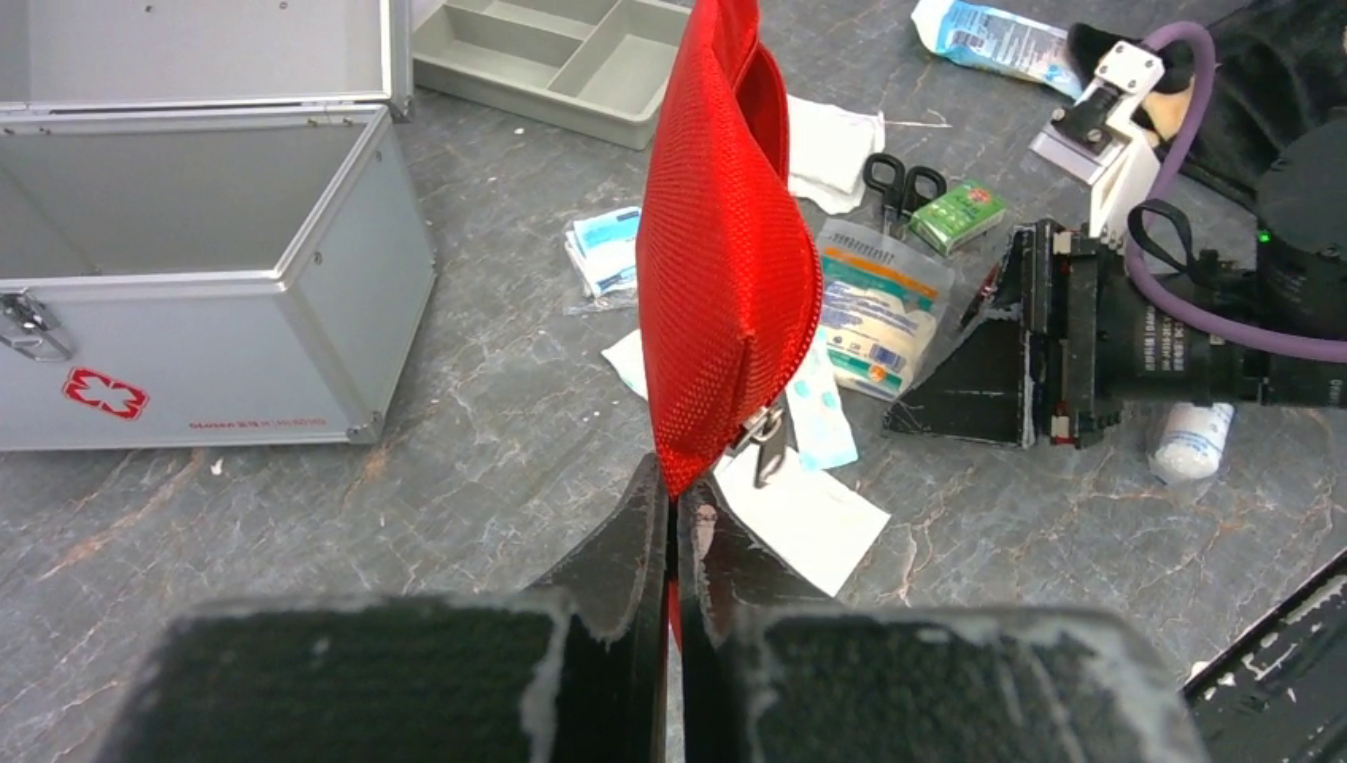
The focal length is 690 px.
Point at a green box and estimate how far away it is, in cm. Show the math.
Position in the image: (958, 215)
Edges: (944, 194), (971, 239)
Size in pixels = √((971 − 944)² + (239 − 194)²) = 52 px
Real size ≈ 3.7 cm
Distance from the camera = focal length × real size / size in pixels = 690 × 3.7 / 52 = 49.1 cm
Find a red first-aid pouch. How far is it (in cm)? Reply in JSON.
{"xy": [723, 255], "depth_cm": 10.6}
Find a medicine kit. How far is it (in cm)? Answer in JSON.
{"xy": [191, 302], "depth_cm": 29.8}
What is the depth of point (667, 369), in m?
0.118
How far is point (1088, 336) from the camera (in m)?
0.288
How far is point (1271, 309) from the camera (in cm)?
24.1
